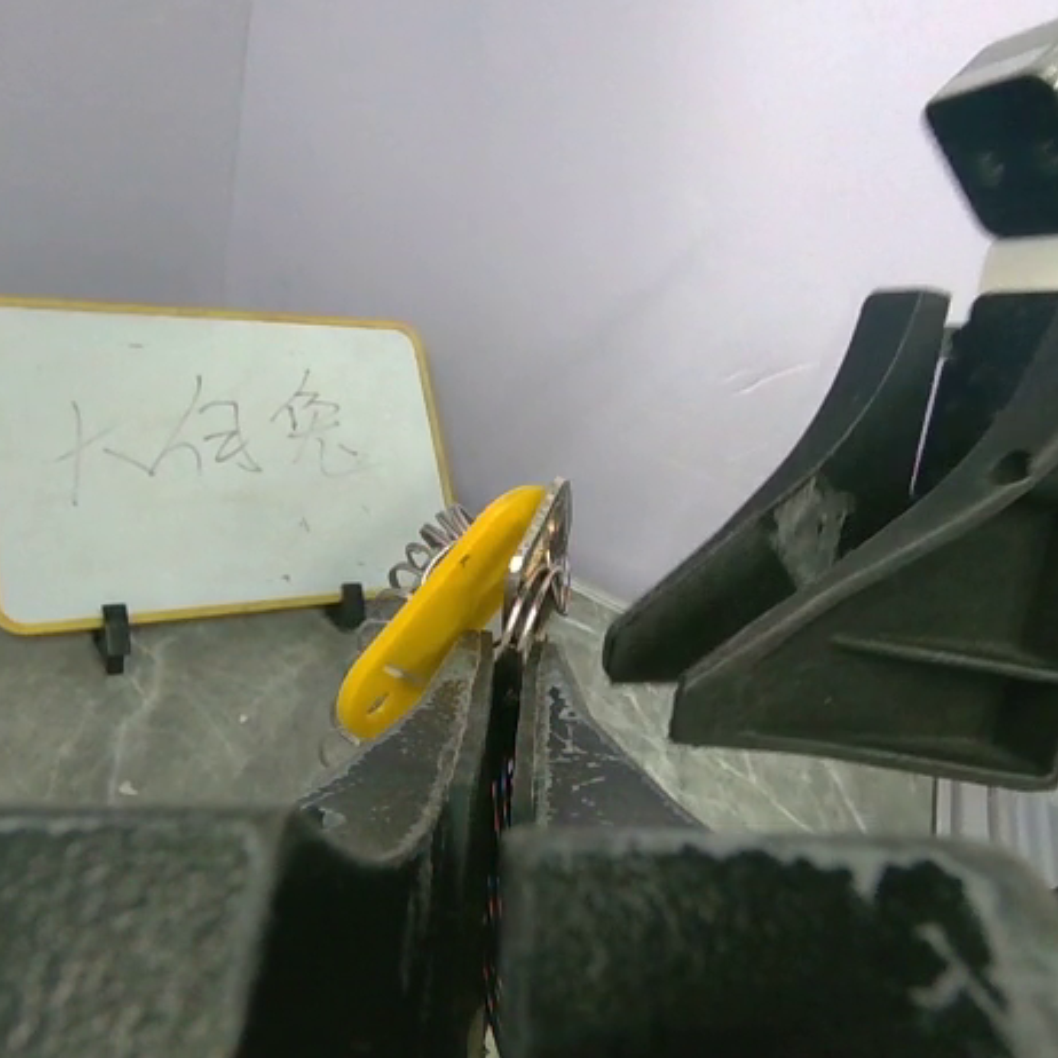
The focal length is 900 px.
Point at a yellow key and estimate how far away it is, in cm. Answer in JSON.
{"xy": [459, 596], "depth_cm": 13.1}
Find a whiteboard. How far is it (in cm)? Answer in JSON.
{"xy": [184, 463], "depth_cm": 57.7}
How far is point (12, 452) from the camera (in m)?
0.527
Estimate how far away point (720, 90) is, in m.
0.583
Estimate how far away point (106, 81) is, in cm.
59.4
